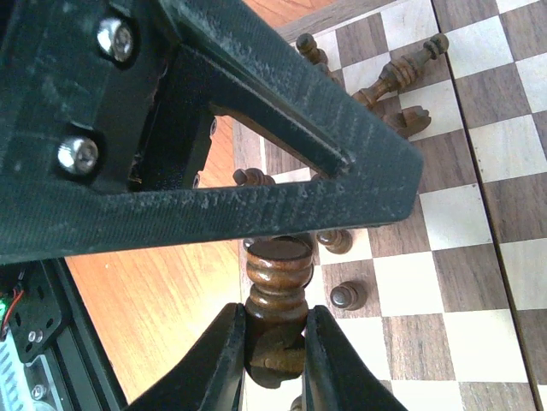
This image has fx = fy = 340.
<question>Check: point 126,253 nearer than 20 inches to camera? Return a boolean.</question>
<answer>true</answer>
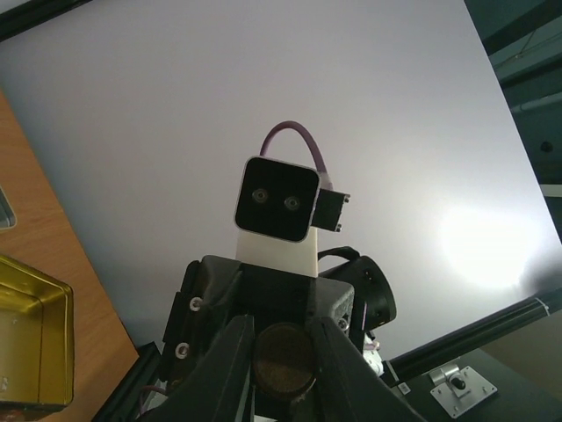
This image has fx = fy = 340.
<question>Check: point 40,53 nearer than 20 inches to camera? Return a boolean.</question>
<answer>false</answer>
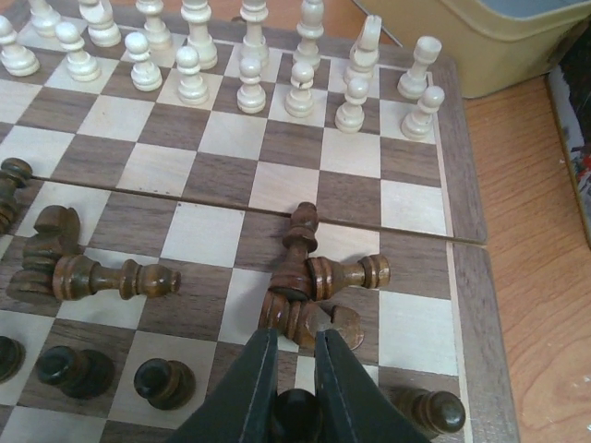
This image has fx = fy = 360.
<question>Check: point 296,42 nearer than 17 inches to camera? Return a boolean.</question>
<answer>true</answer>
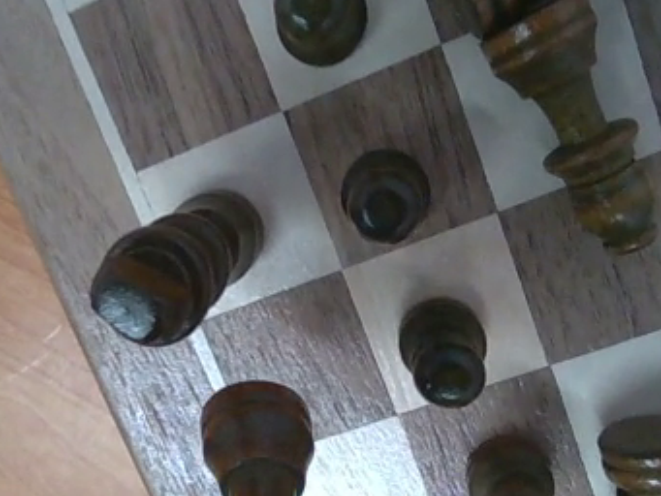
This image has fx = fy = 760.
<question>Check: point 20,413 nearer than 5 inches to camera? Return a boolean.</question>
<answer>false</answer>
